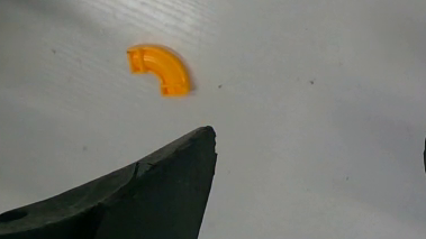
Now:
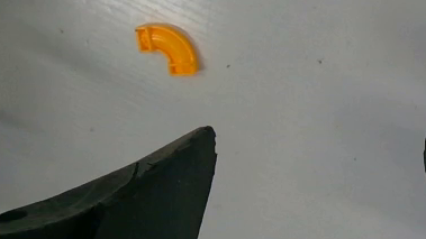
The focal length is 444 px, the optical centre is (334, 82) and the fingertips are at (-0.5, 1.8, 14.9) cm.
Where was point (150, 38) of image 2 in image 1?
[141, 59]
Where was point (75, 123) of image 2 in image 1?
[68, 143]
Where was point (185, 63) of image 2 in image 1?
[177, 84]
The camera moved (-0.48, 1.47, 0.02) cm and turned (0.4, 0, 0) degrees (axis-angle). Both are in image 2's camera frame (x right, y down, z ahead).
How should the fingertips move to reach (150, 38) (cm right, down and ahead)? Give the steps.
Same point in image 1: (141, 59)
Lens distortion: small
Corrected for the turn = (141, 59) rotated by (-0.4, 0, 0) degrees = (141, 62)
Disparity in y = 62 - 38 = 24 px
Pixels from centre = 62 - 82 = -20 px
Depth = (focal length * move down - pixels from centre * move ahead) / disparity = (444 * 1.47 - (-20) * 0.02) / 24 = (652.68 - (-0.4)) / 24 = 653.08 / 24 = 27.2 cm
Right of the camera = (x - centre x) * depth / focal length = (150 - 334) * 27.2 / 444 = -11.3 cm
Down from the camera = (y - centre y) * depth / focal length = (38 - 82) * 27.2 / 444 = -2.7 cm
From the fingertips = (right, down, depth) - fingertips = (-11.3, -2.7, 27.2) - (-0.5, 1.8, 14.9) = (-10.8, -4.5, 12.3) cm
Between the fingers? no
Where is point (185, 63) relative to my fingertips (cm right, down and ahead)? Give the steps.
Same point in image 1: (177, 84)
Lens distortion: small
Corrected for the turn = (177, 84) rotated by (-0.4, 0, 0) degrees = (177, 87)
Disparity in y = 87 - 63 = 24 px
Pixels from centre = 87 - 82 = 5 px
Depth = (focal length * move down - pixels from centre * move ahead) / disparity = (444 * 1.47 - 5 * 0.02) / 24 = (652.68 - 0.1) / 24 = 652.58 / 24 = 27.2 cm
Right of the camera = (x - centre x) * depth / focal length = (185 - 334) * 27.2 / 444 = -9.1 cm
Down from the camera = (y - centre y) * depth / focal length = (63 - 82) * 27.2 / 444 = -1.2 cm
From the fingertips = (right, down, depth) - fingertips = (-9.1, -1.2, 27.2) - (-0.5, 1.8, 14.9) = (-8.6, -3.0, 12.3) cm
Between the fingers? no
